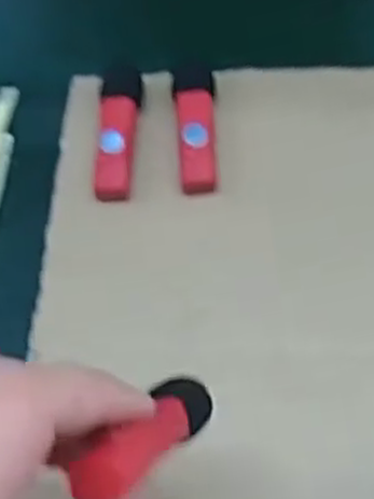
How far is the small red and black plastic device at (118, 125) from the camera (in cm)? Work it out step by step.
Edge pixels: (125, 64), (113, 201)
True size parallel to the image plane ≈ 5.9 cm
Size in pixels = √((125 - 113)² + (201 - 64)²) = 138 px
Focal length ≈ 860 px
Distance = focal length · true size / size in pixels = 860 · 5.9 / 138 = 36.8 cm
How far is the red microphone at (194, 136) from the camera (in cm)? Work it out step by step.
Edge pixels: (192, 64), (197, 194)
True size parallel to the image plane ≈ 5.6 cm
Size in pixels = √((197 - 192)² + (194 - 64)²) = 130 px
Distance = focal length · true size / size in pixels = 860 · 5.6 / 130 = 37.0 cm
